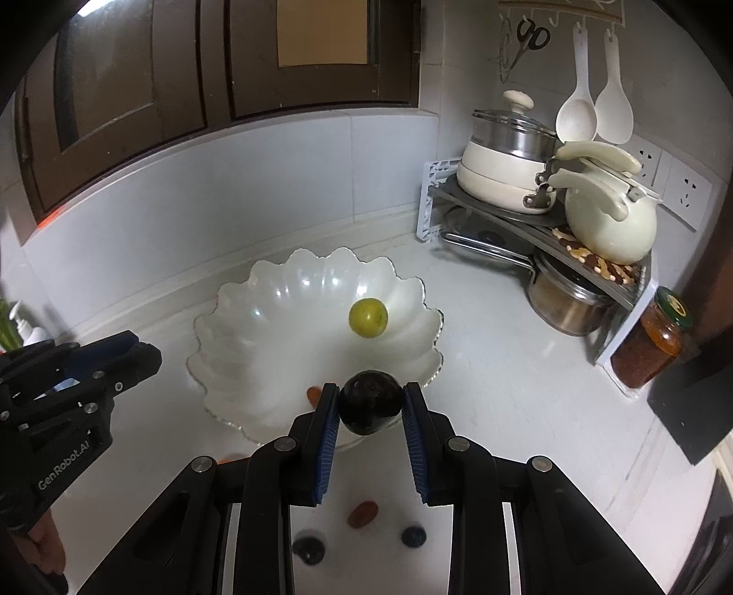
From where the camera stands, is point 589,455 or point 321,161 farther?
point 321,161

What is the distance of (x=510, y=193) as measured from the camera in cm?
34.3

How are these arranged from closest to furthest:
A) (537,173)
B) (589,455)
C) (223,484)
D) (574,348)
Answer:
(223,484), (589,455), (537,173), (574,348)

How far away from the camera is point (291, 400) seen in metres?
0.292

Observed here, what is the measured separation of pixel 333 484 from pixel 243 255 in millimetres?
365

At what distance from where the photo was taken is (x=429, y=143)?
18.02 inches

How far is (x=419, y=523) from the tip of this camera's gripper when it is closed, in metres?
0.181

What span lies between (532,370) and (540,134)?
1.102 ft

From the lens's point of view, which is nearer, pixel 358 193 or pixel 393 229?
pixel 358 193

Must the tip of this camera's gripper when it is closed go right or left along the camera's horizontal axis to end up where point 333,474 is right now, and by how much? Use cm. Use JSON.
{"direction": "left", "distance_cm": 3.7}

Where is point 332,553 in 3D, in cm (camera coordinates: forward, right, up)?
(18.4, -3.4, -21.6)

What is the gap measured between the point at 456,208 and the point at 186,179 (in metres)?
0.489

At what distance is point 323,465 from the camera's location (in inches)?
2.94

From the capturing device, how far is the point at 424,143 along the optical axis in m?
0.455

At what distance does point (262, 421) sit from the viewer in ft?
0.850

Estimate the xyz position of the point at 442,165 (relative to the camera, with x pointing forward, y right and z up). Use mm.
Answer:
(429, 124, 257)

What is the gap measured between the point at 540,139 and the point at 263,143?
397mm

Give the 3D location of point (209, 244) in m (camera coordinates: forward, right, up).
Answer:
(0.380, -0.253, 0.110)

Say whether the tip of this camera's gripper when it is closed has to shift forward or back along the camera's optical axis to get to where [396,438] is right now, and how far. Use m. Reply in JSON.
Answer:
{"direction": "forward", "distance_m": 0.143}

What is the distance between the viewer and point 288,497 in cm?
6.3

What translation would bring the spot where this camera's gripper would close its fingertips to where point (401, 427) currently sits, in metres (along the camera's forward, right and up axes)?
(0.152, 0.031, -0.084)

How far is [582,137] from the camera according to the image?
0.258m

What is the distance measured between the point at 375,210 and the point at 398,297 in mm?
230

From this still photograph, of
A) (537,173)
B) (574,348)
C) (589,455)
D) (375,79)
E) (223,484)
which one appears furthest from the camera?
(375,79)

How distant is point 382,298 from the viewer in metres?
0.376

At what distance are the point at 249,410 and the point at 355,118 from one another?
0.434m

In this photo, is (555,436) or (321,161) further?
(321,161)
